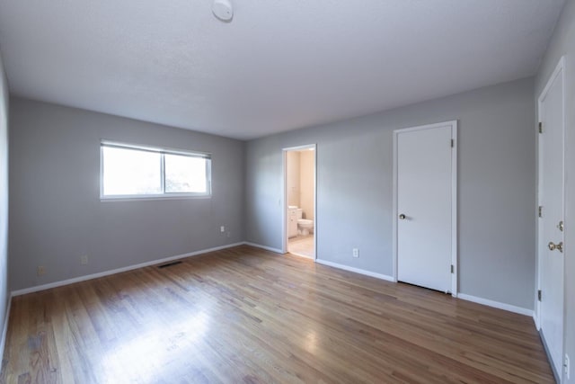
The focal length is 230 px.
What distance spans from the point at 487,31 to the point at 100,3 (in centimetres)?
257

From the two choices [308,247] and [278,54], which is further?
[308,247]

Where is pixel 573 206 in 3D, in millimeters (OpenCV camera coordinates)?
(1557, 78, 1271)

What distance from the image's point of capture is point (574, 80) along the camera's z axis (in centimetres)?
130

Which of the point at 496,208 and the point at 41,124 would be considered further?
the point at 41,124

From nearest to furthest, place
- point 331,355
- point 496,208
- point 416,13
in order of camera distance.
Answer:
point 416,13
point 331,355
point 496,208

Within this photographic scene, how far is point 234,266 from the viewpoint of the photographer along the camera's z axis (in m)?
3.89

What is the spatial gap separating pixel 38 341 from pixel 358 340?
2.73 meters

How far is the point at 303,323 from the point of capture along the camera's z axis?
2.26 metres

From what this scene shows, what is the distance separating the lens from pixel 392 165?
3232 mm

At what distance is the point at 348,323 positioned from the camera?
226 centimetres

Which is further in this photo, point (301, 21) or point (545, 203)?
point (545, 203)

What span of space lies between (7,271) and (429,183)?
5.07m

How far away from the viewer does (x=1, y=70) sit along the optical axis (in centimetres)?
194

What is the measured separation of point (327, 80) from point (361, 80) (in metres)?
0.35

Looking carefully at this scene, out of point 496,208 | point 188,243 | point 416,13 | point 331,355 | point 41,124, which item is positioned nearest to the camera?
point 416,13

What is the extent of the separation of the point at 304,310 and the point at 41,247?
11.1 ft

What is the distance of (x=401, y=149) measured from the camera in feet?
10.4

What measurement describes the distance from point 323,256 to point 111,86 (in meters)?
3.71

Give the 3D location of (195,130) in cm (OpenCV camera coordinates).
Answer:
(-178, -118, 450)

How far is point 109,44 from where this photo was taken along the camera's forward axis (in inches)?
71.1

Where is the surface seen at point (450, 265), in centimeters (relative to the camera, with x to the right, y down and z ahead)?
(196, 88, 280)

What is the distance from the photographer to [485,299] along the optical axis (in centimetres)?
259
